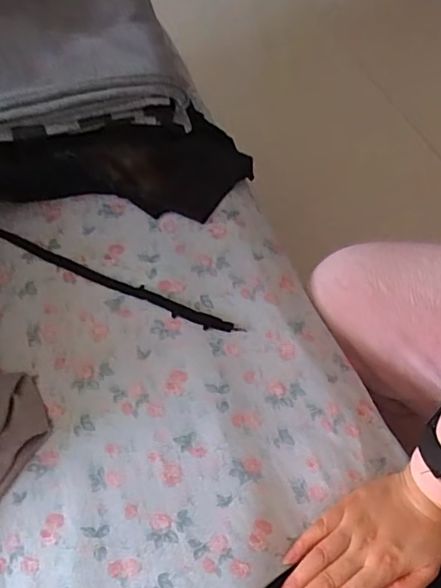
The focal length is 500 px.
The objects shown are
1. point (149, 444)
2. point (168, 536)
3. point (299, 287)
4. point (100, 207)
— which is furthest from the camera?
point (100, 207)

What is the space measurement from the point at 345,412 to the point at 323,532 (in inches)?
4.48

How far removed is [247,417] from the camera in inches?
17.24

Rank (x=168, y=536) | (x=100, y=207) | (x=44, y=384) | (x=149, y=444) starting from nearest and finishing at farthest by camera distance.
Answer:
(x=168, y=536)
(x=149, y=444)
(x=44, y=384)
(x=100, y=207)

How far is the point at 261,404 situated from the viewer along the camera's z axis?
445 mm

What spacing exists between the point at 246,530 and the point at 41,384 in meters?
0.23

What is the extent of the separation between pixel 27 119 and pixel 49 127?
0.082 ft

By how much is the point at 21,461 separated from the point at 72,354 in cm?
10.2

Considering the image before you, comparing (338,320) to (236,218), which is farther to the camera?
(236,218)

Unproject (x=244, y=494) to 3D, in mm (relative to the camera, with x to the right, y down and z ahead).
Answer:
(18, 167, 398)

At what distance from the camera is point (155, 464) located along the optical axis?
1.375ft

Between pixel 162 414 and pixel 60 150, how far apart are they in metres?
0.28

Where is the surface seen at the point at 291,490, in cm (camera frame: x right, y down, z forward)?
(5.9, 16.7, 40.1)

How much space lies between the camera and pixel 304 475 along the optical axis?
1.335 feet

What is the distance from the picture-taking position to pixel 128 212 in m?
0.59

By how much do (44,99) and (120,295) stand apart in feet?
0.56

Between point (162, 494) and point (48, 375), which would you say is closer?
point (162, 494)

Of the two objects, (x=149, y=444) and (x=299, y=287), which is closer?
(x=149, y=444)

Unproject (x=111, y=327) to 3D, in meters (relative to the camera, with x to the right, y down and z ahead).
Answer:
(-0.095, 0.037, 0.498)

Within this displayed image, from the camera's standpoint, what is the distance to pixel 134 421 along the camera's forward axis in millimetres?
444

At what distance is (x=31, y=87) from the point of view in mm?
537

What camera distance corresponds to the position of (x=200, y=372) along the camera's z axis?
46.2 cm

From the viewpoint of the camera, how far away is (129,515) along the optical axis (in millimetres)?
402
